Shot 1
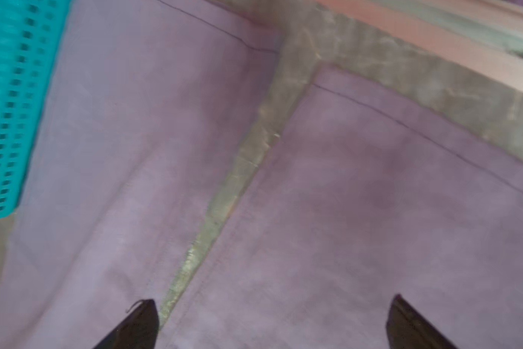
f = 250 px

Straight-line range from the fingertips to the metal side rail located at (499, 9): 19 cm.
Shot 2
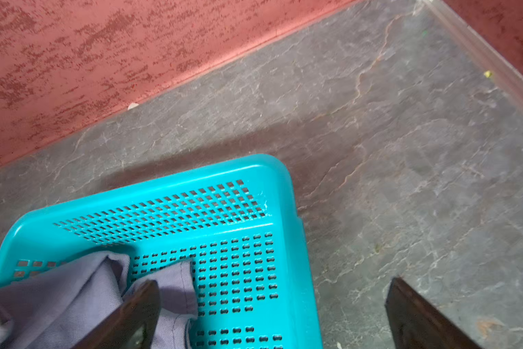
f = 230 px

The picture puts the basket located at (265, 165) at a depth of 22 cm.
